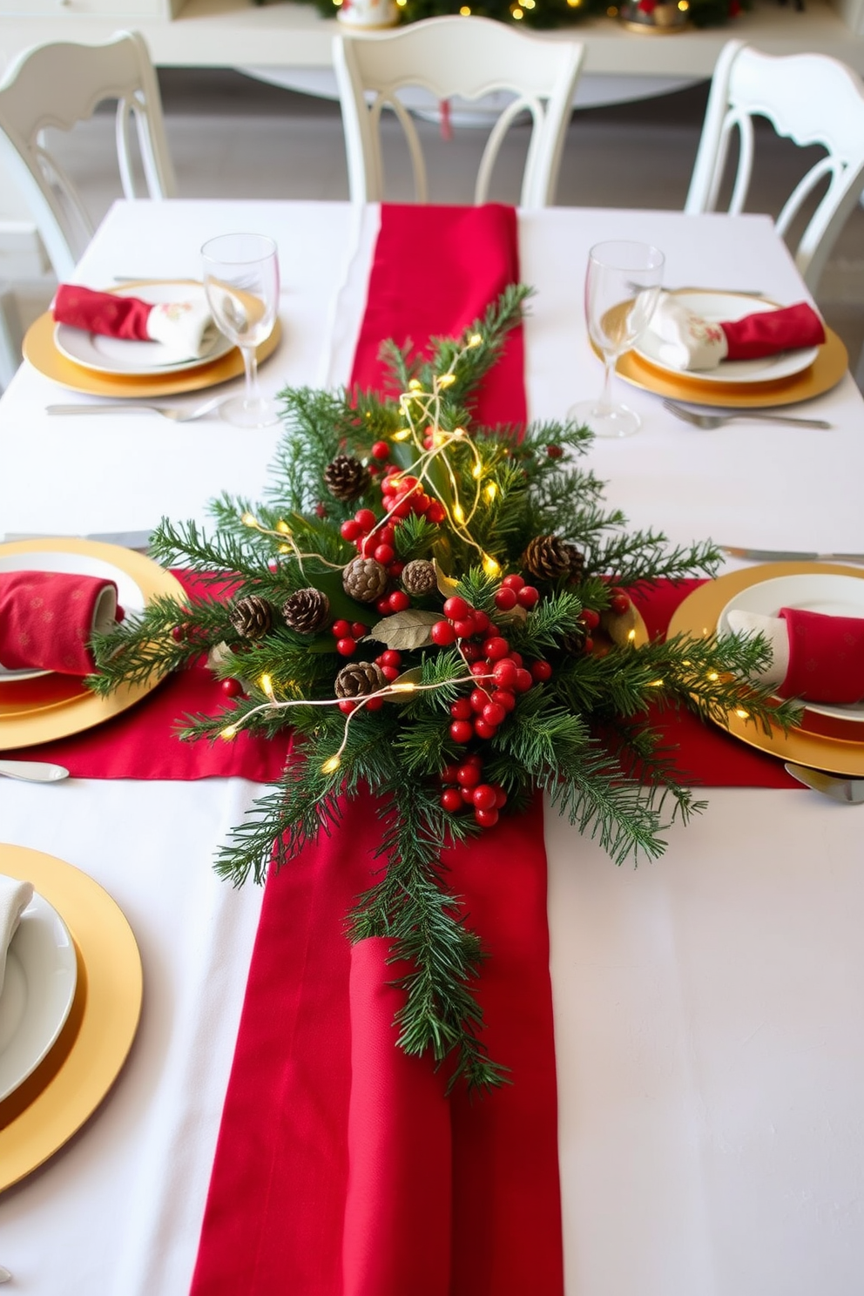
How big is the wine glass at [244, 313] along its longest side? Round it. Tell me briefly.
I'd put the wine glass at [244, 313] at 23 centimetres.

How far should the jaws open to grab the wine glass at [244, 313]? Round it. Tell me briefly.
About 8 centimetres across.

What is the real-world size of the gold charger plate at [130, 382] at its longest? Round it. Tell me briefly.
I'd guess 30 centimetres.

